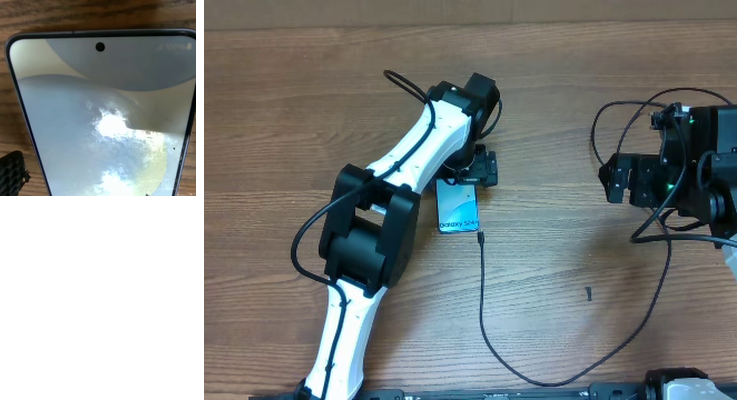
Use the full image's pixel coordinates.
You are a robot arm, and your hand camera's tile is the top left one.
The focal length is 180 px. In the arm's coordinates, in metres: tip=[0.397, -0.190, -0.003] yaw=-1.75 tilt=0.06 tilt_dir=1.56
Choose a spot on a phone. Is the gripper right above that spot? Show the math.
Phone: at (105, 109)
Spot straight below the gripper: (109, 161)
Offset right in the picture ≈ -0.002 m
Offset up in the picture ≈ 0.032 m
Picture right, in the arm's axes = (cos(yaw), sin(yaw)) = (cos(-1.75), sin(-1.75)) = (-0.178, -0.984)
Picture up, in the arm's axes = (-sin(yaw), cos(yaw)) = (0.984, -0.178)
Move = offset right · picture right + offset up · picture up = -0.002 · (-0.178, -0.984) + 0.032 · (0.984, -0.178) = (0.032, -0.004) m
New position = tip + move = (0.397, -0.190) + (0.032, -0.004) = (0.429, -0.194) m
Distance to move = √(0.032² + (-0.004)²) = 0.032 m
Lined up (within 0.02 m)? 0.032 ≥ 0.02, so no
